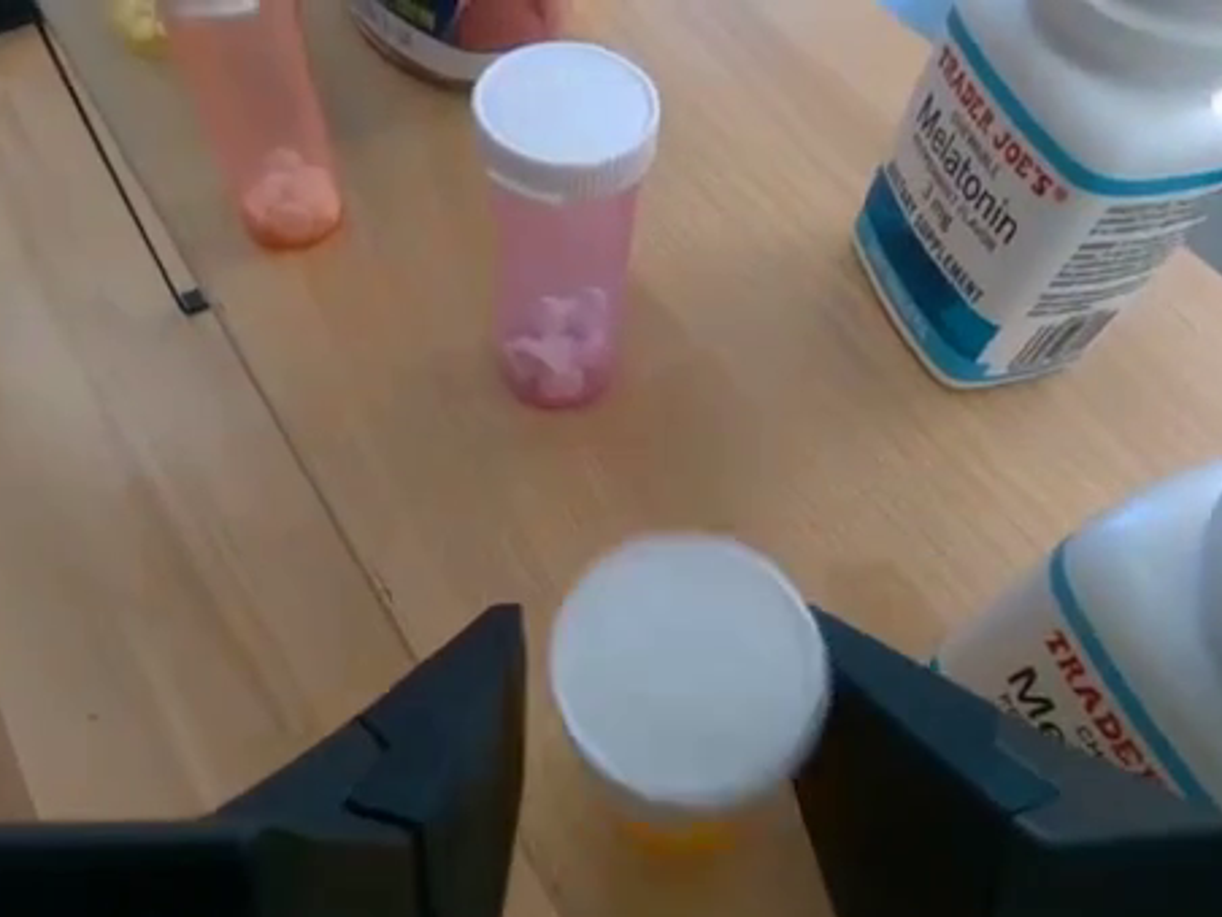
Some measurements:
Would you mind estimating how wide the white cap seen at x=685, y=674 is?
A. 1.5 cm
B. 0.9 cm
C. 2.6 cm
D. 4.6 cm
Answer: C.
